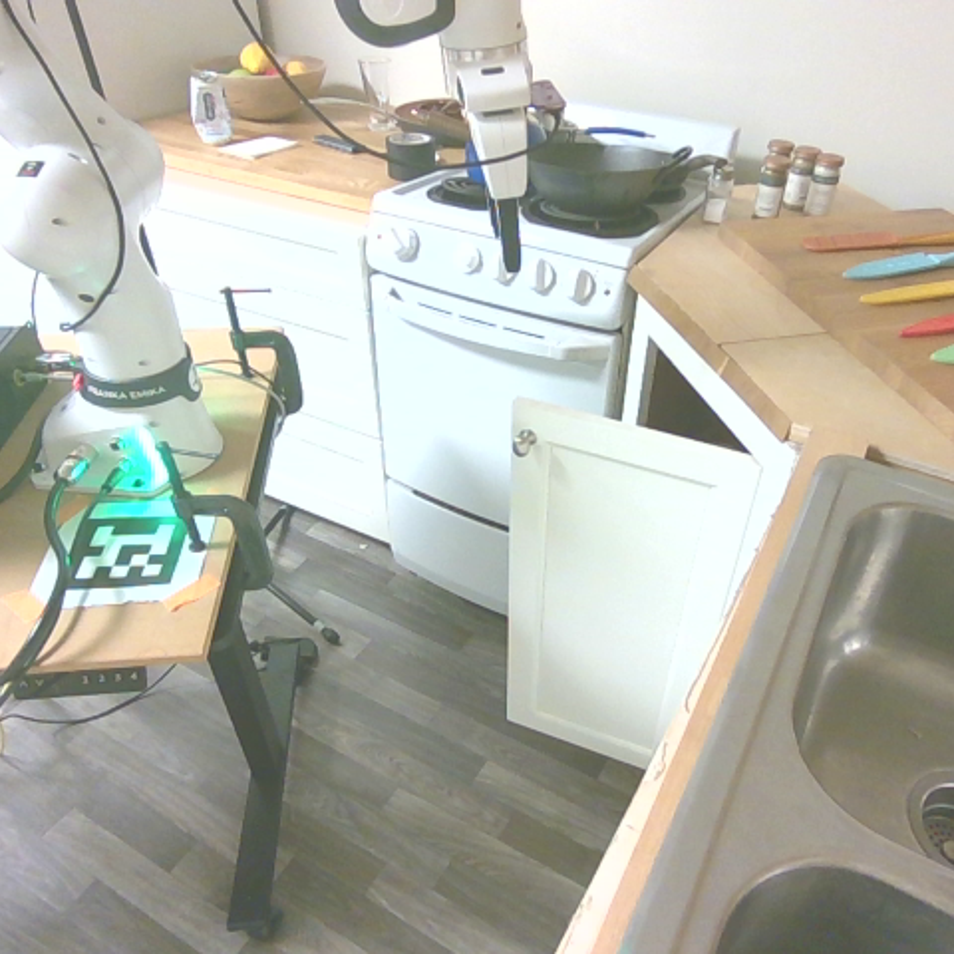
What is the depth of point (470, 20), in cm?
73.0
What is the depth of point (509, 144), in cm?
74.9
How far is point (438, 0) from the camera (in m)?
0.702
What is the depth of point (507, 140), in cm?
74.7
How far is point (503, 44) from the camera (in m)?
0.751
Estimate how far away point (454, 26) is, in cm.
73.3
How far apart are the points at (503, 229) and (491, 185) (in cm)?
7.9
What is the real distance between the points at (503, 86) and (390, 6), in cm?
11.9
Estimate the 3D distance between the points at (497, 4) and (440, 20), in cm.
5.7
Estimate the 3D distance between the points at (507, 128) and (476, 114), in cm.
3.4
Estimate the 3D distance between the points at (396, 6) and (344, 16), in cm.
5.1
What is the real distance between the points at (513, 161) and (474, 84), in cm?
7.7
